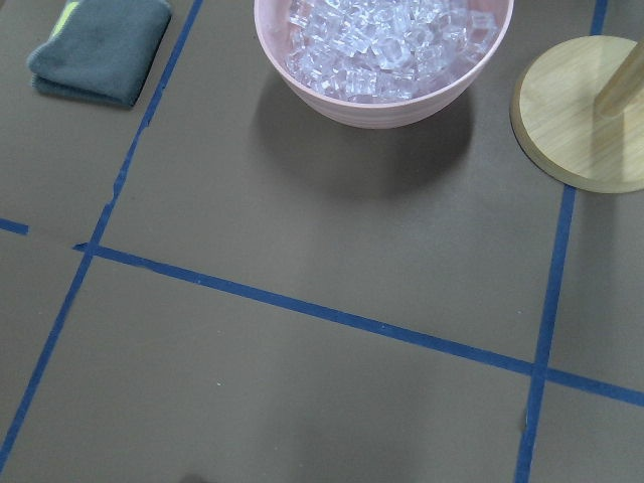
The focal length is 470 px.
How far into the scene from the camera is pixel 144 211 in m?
0.44

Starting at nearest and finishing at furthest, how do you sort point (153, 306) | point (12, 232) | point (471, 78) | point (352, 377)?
point (471, 78), point (352, 377), point (153, 306), point (12, 232)

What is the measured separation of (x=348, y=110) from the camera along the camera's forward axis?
13.77 inches

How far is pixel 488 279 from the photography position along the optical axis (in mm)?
384

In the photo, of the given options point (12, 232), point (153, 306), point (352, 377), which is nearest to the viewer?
point (352, 377)

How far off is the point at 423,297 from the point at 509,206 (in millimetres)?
109

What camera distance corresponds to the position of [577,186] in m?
0.40

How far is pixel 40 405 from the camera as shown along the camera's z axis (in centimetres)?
39.7

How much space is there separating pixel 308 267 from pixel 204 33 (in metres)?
0.28

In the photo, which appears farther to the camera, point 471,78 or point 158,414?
point 158,414

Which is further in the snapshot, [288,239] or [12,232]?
[12,232]

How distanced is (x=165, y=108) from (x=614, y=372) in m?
0.46

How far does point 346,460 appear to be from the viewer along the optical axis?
1.173 ft

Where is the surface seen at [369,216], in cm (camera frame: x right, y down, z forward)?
(4.1, -2.0, 41.1)

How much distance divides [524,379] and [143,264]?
337 millimetres

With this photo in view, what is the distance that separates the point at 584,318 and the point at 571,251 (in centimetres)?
5.5

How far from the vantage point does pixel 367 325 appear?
384mm

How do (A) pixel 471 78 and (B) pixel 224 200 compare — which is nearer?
(A) pixel 471 78

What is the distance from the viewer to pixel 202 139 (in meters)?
0.45

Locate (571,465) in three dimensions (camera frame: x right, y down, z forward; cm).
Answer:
(18.1, 16.5, 33.9)

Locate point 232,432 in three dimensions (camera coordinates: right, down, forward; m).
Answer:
(-0.072, 0.154, 0.373)

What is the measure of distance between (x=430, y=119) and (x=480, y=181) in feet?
0.25

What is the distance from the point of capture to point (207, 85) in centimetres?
47.1
